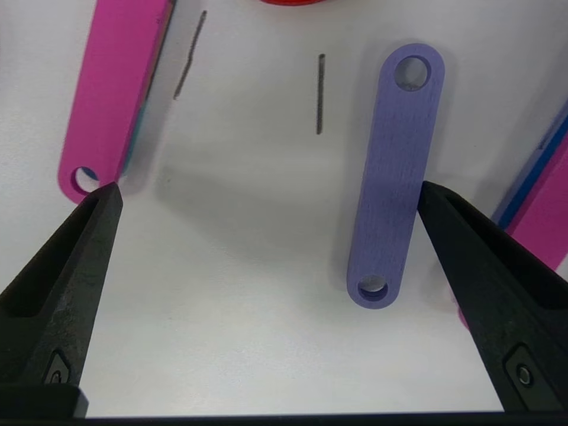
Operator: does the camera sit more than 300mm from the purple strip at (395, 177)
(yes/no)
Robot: no
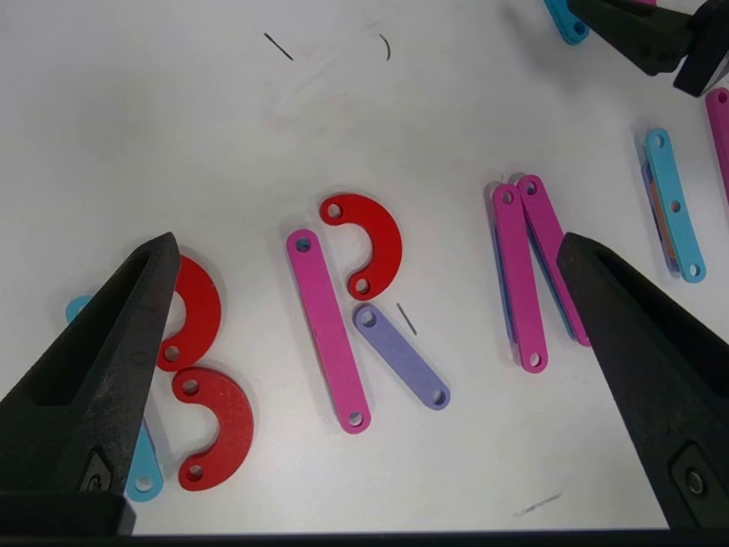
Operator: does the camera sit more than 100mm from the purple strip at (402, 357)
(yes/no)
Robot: yes
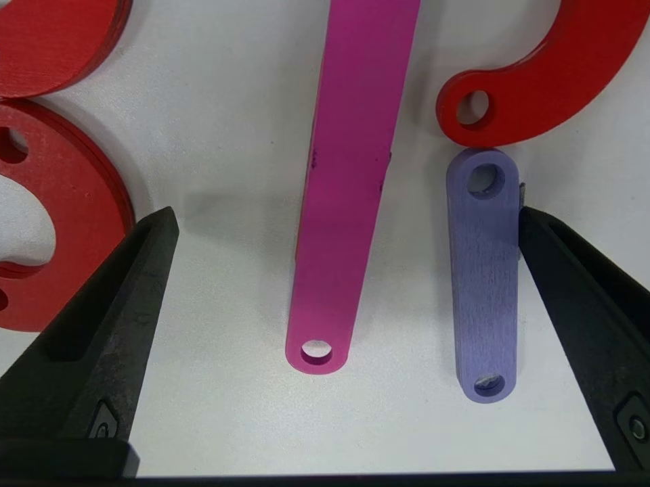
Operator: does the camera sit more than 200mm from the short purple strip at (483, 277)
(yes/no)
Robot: no
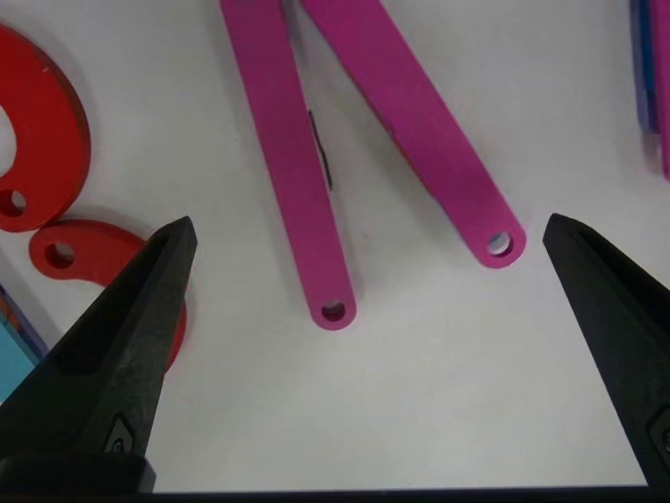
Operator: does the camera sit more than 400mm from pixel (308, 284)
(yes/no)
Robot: no
